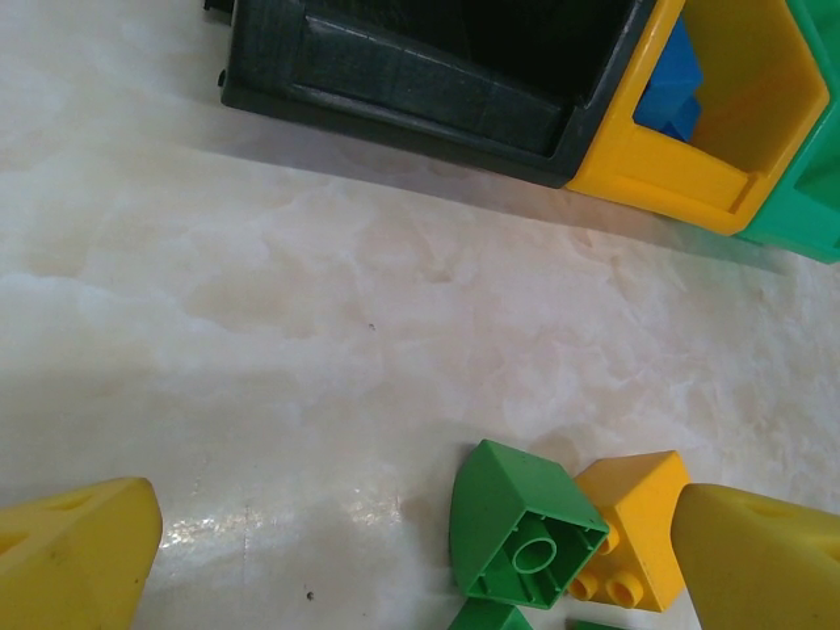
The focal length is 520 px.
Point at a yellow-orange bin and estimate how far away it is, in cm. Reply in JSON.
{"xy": [763, 97], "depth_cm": 23.5}
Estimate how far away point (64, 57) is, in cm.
13.5
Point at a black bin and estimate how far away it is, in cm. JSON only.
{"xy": [500, 85], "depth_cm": 15.6}
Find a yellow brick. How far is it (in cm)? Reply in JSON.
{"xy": [634, 491], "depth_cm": 15.0}
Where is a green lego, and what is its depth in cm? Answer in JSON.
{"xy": [526, 530], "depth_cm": 13.7}
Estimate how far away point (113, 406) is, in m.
0.116
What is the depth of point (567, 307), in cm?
20.9
